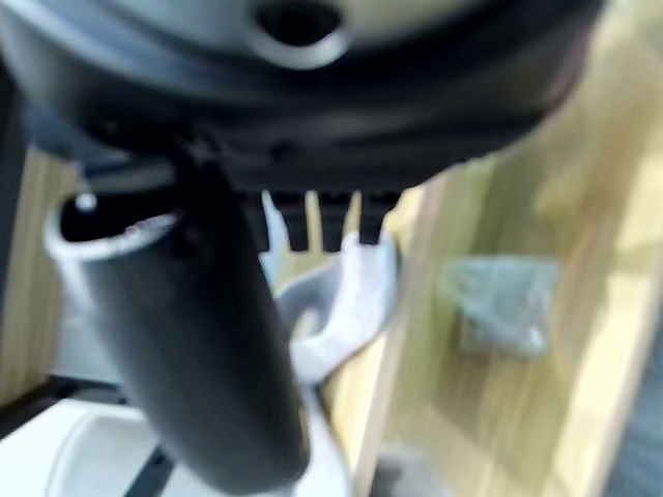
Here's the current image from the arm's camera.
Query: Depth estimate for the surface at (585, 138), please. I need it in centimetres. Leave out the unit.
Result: 25.8
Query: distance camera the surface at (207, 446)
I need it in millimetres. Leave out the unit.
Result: 78
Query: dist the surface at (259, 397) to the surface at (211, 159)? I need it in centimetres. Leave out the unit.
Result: 5.8
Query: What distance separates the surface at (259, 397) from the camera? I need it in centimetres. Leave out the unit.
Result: 7.9
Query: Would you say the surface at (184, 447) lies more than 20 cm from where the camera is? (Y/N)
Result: N.
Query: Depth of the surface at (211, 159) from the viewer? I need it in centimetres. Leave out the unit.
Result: 6.0
